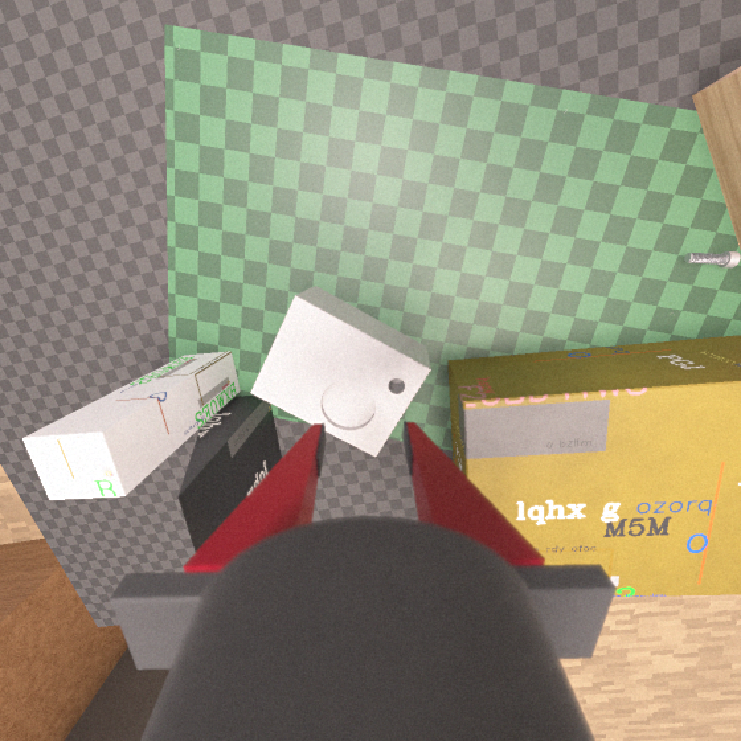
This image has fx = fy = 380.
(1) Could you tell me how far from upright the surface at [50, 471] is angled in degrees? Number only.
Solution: 90
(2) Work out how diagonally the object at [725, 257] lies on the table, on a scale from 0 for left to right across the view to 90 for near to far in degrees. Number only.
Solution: 3
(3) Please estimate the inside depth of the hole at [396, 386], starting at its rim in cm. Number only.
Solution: 1.8
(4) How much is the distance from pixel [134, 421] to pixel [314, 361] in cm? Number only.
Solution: 9.0
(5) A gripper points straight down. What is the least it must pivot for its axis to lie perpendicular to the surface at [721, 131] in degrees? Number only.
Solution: 90
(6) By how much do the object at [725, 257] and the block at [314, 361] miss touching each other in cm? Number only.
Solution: 16.0
